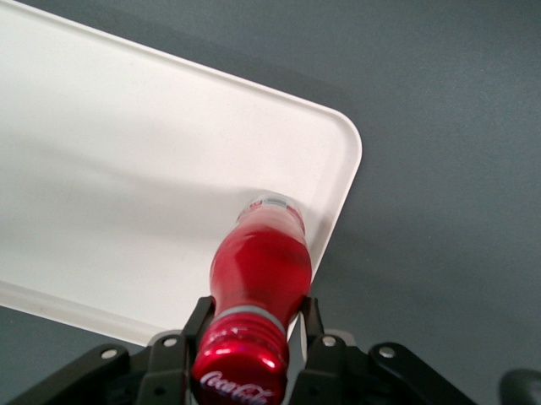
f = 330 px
distance from camera to the coke bottle at pixel (260,278)? Use a full sentence.
=> The scene depth at the coke bottle at pixel (260,278) is 12.9 cm.
What's the camera's distance to the tray at pixel (127,169)? Use a full sentence.
=> From the lens, the tray at pixel (127,169) is about 28.0 cm away.
How far away from the viewer does the surface at (491,337) sit? Use a full sentence.
=> The depth of the surface at (491,337) is 32.5 cm.
